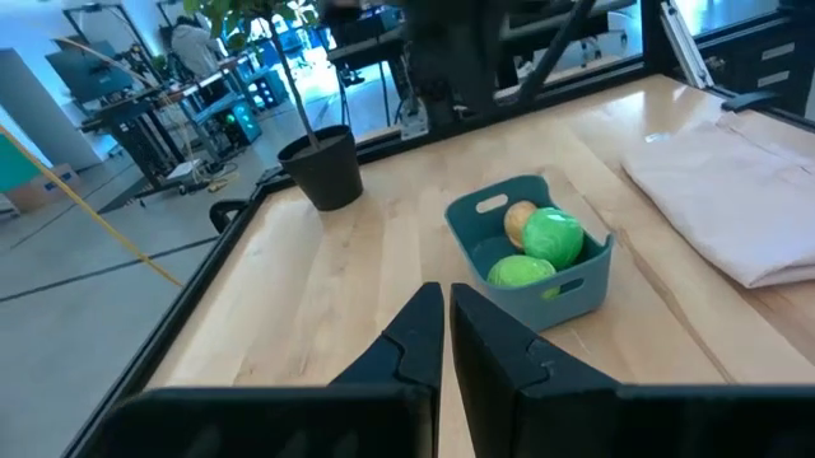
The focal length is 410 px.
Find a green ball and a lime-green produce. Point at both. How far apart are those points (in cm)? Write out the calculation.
Green ball: at (553, 230), depth ~ 34.1 cm
Lime-green produce: at (518, 269), depth ~ 32.5 cm
Gap across the image ~ 4.5 cm
Depth gap = 34.1 - 32.5 = 1.6 cm
Distance = sqrt(gap across the image**2 + depth gap**2) = sqrt(4.5**2 + 1.6**2) = 4.8 cm
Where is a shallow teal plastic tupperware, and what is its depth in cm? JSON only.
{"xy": [581, 280], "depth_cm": 30.4}
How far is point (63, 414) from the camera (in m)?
1.86
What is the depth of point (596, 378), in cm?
6.1
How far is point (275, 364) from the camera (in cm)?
39.1
